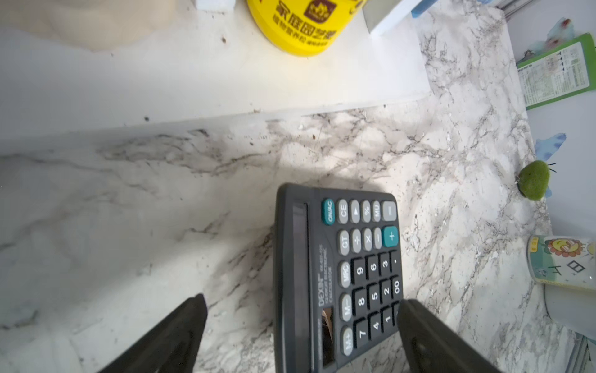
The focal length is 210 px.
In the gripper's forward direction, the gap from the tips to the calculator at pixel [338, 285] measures 3.5 cm.
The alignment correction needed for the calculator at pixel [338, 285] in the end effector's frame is 2.5 cm to the right and 2.8 cm down.
